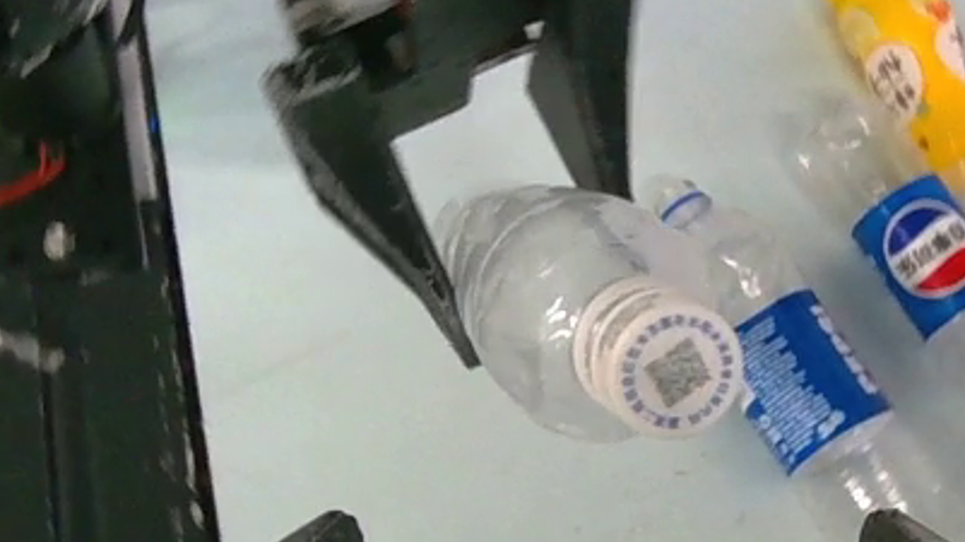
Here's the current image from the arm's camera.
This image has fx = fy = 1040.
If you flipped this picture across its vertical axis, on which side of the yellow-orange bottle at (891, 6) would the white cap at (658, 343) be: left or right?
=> right
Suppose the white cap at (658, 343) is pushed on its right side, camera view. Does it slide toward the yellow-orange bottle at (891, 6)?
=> no
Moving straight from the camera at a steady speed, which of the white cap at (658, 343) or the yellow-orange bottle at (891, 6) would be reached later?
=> the yellow-orange bottle
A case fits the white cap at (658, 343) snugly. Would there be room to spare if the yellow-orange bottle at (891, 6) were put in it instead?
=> no
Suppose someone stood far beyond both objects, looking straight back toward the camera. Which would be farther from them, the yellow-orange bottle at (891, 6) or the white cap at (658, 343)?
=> the white cap
